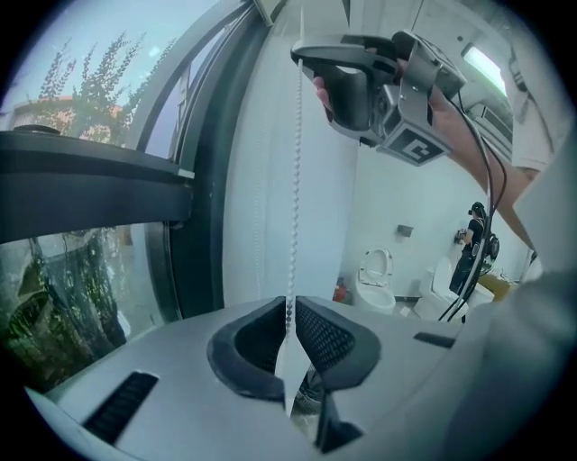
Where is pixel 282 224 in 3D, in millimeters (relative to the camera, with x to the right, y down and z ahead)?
(-11, -9, 231)

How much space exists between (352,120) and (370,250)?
1.624 m

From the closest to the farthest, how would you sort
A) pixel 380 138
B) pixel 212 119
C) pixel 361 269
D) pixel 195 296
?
1. pixel 380 138
2. pixel 212 119
3. pixel 195 296
4. pixel 361 269

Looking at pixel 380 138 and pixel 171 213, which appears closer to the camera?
pixel 380 138

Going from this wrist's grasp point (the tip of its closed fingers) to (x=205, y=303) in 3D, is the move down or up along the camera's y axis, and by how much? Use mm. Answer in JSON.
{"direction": "down", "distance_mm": 116}

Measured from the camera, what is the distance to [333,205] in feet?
0.674

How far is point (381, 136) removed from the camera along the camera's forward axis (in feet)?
0.356

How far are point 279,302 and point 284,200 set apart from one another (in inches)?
6.64

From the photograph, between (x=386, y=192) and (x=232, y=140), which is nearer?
(x=232, y=140)

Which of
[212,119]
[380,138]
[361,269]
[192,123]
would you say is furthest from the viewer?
[361,269]

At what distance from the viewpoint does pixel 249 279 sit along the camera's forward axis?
0.260 metres

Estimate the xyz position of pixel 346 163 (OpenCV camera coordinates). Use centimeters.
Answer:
(9.1, -10.6, 19.3)

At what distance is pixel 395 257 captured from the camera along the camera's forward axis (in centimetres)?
156.5

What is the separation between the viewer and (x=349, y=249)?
1650 mm

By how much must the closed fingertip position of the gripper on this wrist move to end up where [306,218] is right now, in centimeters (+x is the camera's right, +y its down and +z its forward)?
(2.1, -7.2, 10.8)

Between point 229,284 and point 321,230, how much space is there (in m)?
0.226

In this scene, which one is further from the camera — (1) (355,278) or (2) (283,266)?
(1) (355,278)

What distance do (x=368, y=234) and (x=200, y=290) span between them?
182.0cm

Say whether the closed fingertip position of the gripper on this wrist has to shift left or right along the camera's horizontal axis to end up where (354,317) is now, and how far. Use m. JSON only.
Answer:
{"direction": "right", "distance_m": 0.029}

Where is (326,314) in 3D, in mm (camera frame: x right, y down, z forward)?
(23, 52, 73)

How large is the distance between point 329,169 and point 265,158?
11.4cm

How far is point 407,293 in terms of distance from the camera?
1570mm

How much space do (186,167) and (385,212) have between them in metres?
1.991

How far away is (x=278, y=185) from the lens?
225 millimetres

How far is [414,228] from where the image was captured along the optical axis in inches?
58.89

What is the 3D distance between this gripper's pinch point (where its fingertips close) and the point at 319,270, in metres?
0.121

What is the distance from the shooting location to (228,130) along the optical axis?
0.211 m
